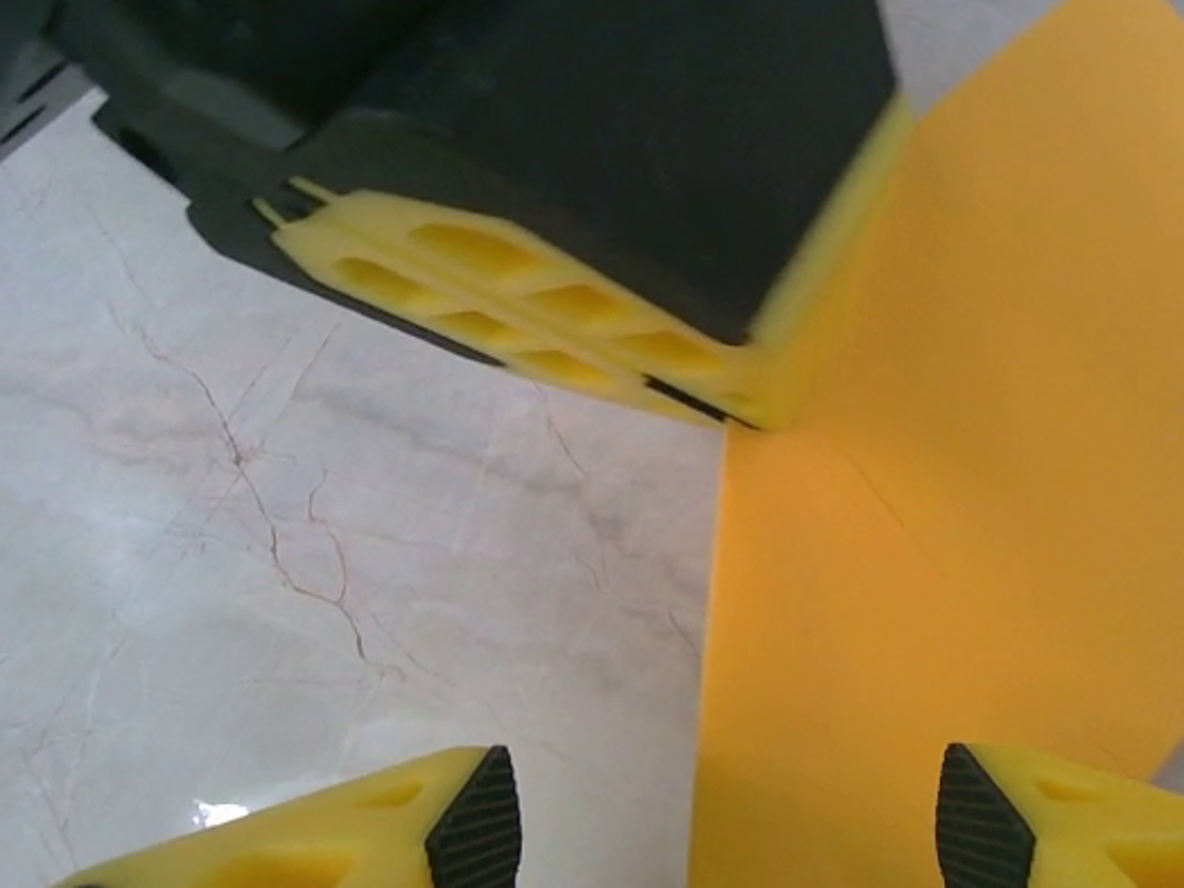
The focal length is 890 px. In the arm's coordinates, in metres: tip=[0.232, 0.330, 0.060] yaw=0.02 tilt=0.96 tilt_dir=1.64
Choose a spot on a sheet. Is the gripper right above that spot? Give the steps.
Sheet: at (1060, 432)
Spot straight below the gripper: (747, 837)
Offset right in the image ≈ 0.055 m
Offset up in the image ≈ 0.063 m
Image right, in the arm's axes = (cos(yaw), sin(yaw)) = (cos(0.02), sin(0.02)) = (1.000, 0.020)
Image up, in the arm's axes = (-sin(yaw), cos(yaw)) = (-0.020, 1.000)
Move = offset right × image right + offset up × image up = 0.055 × (1.000, 0.020) + 0.063 × (-0.020, 1.000) = (0.054, 0.064) m
Target = tip + move = (0.232, 0.330) + (0.054, 0.064) = (0.286, 0.394) m
Length of the move = √(0.054² + 0.064²) = 0.084 m
Lined up (within 0.02 m)? 0.084 ≥ 0.02, so no
